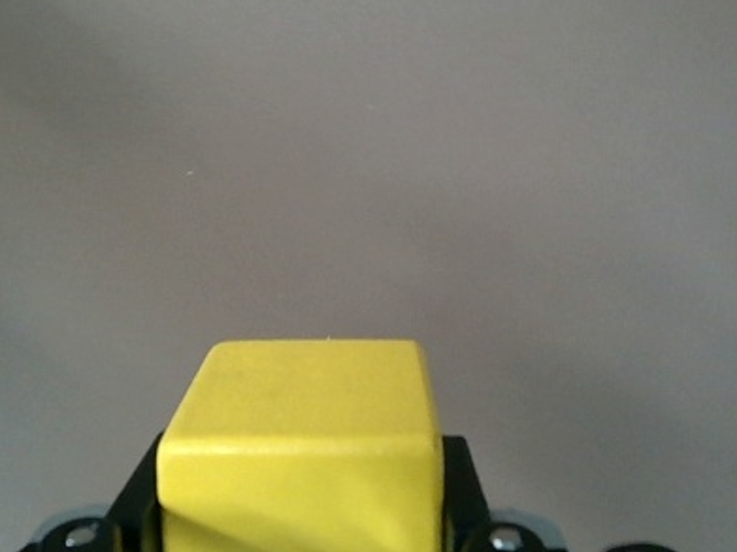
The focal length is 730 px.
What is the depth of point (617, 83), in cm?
38.5
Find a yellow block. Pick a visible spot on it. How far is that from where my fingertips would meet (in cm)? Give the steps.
Where the fingertips would meet: at (316, 475), depth ≈ 16.4 cm
Yellow block: at (298, 447), depth ≈ 12.4 cm
Ahead = object depth - fingertip depth = 12.4 - 16.4 = -4.0 cm
Right of the fingertips ≈ 0.0 cm
Down from the fingertips ≈ -1.9 cm
Straight-line distance = √(ahead² + right² + down²) = √((-4.0)² + 0.0² + (-1.9)²) = 4.4 cm
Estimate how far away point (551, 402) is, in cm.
43.3
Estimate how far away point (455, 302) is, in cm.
42.7
